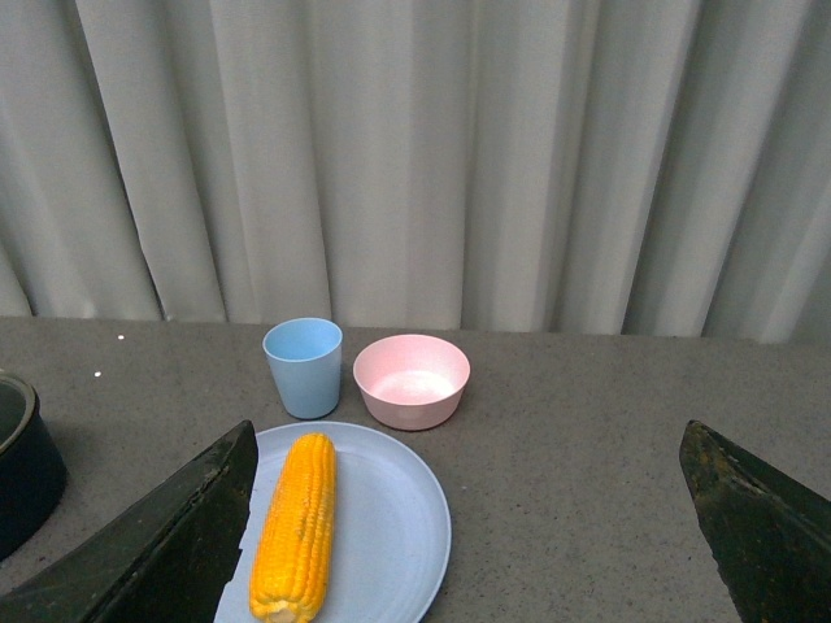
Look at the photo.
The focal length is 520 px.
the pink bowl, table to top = 42 mm
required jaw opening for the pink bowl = 111 mm
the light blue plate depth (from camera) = 399 mm
